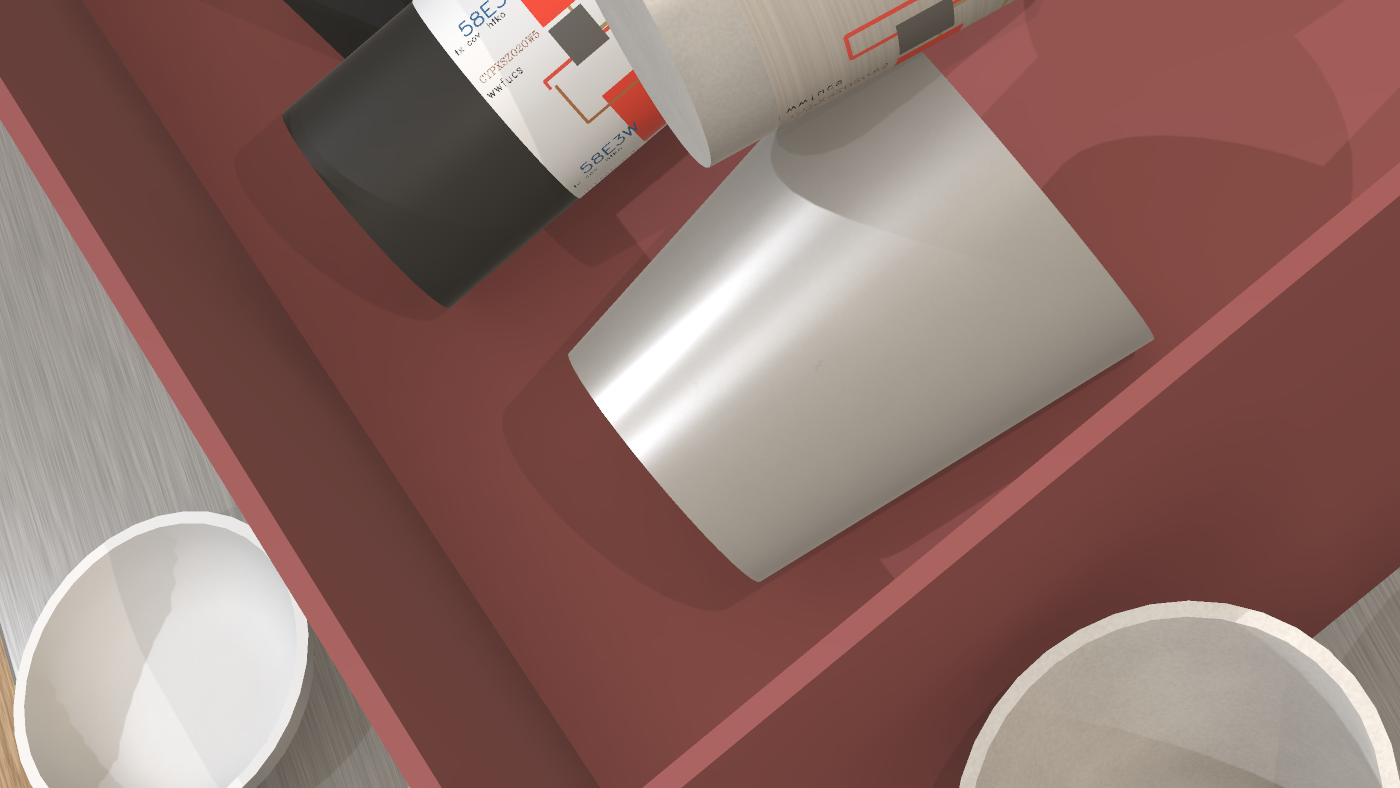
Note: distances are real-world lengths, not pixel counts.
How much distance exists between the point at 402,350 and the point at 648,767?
132mm

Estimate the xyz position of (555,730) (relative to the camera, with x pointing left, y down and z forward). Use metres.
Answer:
(0.032, 0.074, 0.703)

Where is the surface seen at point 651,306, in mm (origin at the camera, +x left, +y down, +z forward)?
(10, -18, 650)

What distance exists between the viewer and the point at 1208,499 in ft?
1.921

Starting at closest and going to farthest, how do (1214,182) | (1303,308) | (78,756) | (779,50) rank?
(1303,308) < (779,50) < (1214,182) < (78,756)

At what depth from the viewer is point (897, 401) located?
0.637 meters

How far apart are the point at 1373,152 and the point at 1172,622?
6.24 inches

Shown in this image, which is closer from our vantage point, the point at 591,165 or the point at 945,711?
the point at 945,711

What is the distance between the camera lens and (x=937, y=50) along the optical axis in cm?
74.0

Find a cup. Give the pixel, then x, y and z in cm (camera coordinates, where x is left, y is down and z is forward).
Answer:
(850, 320), at (-3.0, -1.4, 63.1)

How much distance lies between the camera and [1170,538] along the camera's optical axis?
1.930 ft

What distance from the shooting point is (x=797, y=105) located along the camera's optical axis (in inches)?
23.91

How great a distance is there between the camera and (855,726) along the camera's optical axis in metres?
0.575

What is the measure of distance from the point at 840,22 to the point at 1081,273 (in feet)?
0.244

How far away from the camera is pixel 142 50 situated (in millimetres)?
845

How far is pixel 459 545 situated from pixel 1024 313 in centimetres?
17.0

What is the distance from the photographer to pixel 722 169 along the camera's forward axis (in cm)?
75.2

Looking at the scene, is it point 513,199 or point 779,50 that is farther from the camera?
point 513,199
